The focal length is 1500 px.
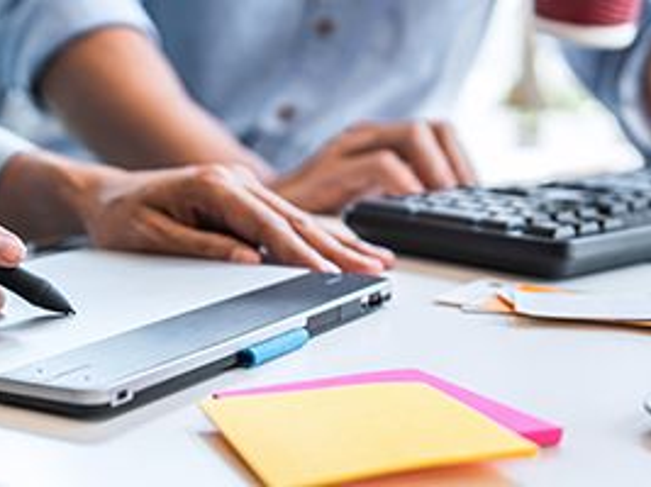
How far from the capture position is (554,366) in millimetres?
576

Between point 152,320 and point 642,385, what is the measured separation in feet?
0.62

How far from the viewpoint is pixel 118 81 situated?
3.80ft

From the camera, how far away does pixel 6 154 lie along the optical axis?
0.95 metres

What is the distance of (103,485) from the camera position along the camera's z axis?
42cm

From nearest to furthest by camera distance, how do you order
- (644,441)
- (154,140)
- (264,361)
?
(644,441), (264,361), (154,140)

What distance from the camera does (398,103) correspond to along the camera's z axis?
4.36 feet

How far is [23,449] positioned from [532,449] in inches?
6.0

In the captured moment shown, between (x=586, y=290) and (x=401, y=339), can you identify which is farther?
(x=586, y=290)

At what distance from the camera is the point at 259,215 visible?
751 mm

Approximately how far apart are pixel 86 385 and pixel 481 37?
94cm

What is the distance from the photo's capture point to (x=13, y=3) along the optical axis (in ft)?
4.06

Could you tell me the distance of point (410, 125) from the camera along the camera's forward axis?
1.00 meters

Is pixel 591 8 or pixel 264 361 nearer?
pixel 264 361

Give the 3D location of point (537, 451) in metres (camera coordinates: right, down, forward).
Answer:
(0.06, 0.06, 0.45)

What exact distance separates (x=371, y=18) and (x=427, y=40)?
0.19 ft

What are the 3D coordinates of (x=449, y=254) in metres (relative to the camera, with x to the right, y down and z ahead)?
(0.07, 0.01, 0.81)

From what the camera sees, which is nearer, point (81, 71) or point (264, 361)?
point (264, 361)

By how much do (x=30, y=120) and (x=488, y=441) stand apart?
1.06 metres

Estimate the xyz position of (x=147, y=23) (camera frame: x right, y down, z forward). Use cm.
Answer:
(-14, -18, 120)

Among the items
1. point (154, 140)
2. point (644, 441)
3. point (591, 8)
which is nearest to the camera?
point (644, 441)

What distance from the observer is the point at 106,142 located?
119 cm

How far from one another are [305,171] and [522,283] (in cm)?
30
